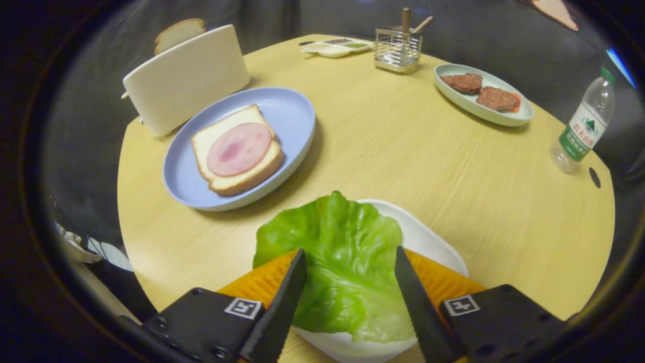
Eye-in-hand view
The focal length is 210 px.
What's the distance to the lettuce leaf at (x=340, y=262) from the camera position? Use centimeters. ~14.6 centimeters.
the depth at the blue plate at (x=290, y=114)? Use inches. ~10.6 inches.
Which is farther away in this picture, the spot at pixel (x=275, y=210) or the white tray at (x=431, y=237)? The spot at pixel (x=275, y=210).
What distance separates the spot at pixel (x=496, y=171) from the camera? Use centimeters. ~18.9 centimeters.
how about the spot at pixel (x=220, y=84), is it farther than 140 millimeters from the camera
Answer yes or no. Yes.
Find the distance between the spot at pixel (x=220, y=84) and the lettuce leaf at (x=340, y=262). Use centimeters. ~37.5 centimeters.
